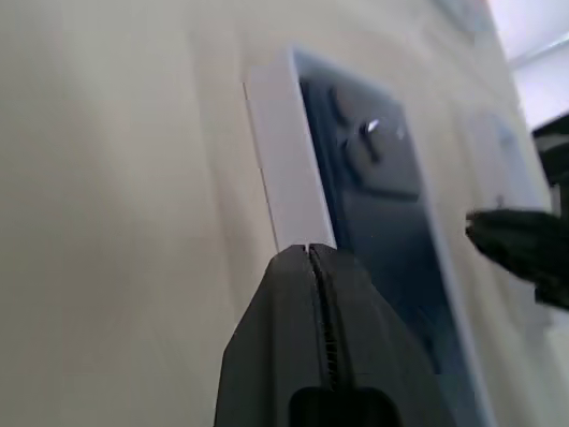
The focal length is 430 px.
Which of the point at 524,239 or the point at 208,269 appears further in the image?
the point at 524,239

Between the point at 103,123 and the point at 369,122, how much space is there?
3.80 inches

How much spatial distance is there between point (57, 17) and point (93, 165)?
0.041 meters

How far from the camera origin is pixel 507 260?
21.4 cm

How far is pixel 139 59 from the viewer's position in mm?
123

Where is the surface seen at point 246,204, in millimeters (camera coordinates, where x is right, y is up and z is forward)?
(-12, 3, 139)

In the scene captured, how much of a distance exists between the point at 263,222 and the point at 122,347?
0.064 m

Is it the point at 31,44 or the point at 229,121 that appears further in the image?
the point at 229,121

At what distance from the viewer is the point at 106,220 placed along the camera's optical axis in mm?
100

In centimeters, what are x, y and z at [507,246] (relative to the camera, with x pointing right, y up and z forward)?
(11.0, -1.6, 21.0)

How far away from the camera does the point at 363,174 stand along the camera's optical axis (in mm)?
147

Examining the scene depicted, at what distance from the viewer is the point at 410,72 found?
308mm

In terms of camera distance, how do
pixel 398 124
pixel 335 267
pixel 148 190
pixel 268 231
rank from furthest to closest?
pixel 398 124
pixel 268 231
pixel 148 190
pixel 335 267

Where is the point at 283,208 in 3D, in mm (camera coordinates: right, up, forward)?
(0, 1, 134)

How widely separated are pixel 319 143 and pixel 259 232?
35 mm

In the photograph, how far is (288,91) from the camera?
0.134 metres

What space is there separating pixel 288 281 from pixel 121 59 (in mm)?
84

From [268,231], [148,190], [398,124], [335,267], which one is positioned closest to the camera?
[335,267]

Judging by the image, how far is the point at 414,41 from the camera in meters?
0.343

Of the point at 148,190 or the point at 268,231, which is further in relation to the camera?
the point at 268,231

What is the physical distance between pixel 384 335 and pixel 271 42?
147 mm

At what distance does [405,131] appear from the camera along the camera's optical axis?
0.190 m

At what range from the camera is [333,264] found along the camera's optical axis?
8.2 centimetres
